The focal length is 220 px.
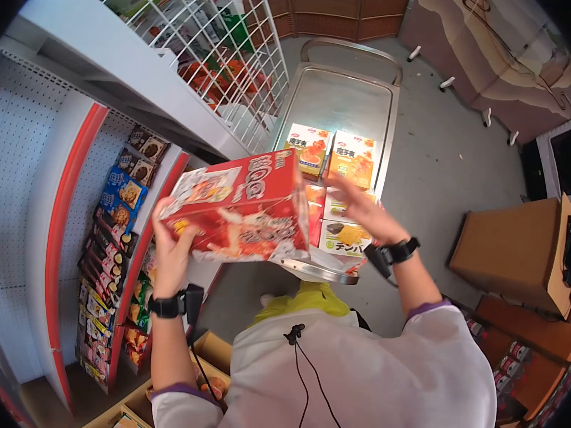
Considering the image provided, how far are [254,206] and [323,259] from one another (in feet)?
1.120

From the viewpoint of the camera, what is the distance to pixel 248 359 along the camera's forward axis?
0.349m

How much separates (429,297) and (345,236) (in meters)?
0.310

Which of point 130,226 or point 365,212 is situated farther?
point 130,226

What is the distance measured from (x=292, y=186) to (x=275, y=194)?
24 mm

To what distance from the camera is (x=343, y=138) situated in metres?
0.573

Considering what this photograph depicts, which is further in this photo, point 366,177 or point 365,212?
point 366,177

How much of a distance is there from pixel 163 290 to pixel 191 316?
7.3 cm

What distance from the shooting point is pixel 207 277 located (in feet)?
4.548

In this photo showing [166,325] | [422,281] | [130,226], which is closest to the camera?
[166,325]

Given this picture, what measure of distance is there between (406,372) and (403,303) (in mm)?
202

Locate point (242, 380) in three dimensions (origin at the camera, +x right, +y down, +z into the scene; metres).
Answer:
(-0.072, 0.285, 0.290)

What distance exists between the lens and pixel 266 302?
140.9 centimetres

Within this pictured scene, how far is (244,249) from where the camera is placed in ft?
1.078

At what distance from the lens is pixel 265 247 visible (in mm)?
314

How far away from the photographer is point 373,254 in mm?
373

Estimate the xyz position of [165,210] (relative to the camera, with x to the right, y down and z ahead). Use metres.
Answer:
(-0.180, -0.006, 0.295)

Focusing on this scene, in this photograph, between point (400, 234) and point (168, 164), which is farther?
point (168, 164)

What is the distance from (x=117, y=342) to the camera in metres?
0.622

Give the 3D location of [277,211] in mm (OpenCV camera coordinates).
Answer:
(-9, -3, 256)

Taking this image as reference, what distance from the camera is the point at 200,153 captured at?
1.416 m

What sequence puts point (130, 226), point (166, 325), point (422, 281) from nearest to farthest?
point (166, 325), point (422, 281), point (130, 226)

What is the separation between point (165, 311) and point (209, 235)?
0.473ft
